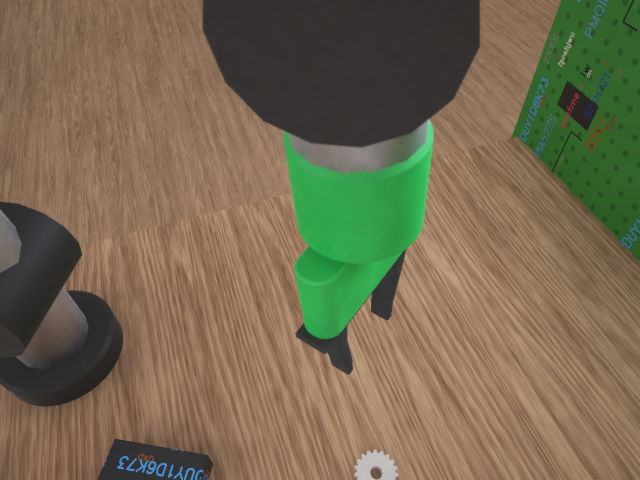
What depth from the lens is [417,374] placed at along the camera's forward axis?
493 millimetres

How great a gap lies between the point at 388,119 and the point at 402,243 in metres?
0.09

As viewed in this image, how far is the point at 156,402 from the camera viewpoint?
0.48m

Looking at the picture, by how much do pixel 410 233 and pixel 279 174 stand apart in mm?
1542

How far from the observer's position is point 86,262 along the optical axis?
591 mm

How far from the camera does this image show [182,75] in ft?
7.21

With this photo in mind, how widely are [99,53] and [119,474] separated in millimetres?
2384

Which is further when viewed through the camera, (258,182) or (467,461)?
(258,182)

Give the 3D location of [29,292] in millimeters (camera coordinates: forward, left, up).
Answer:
(385, 230, -42)

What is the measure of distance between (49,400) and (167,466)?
14.3cm

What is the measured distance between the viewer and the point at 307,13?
15.2cm

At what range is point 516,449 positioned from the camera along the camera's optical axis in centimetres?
44.6

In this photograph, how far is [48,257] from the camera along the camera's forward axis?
0.40 meters

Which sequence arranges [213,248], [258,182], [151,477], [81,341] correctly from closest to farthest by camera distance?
1. [151,477]
2. [81,341]
3. [213,248]
4. [258,182]

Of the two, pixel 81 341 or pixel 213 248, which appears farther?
pixel 213 248

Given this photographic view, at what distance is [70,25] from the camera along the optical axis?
8.254 feet

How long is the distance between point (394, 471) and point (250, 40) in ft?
1.28

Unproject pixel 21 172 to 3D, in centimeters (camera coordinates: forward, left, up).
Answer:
(179.2, 110.2, 24.9)

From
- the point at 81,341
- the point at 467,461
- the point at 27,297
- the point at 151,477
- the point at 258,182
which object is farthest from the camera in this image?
the point at 258,182

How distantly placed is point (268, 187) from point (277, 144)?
239mm

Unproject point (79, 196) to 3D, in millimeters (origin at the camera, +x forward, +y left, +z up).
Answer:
(1708, 846, 153)

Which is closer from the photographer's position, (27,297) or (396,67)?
(396,67)

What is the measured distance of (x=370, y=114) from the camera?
176mm
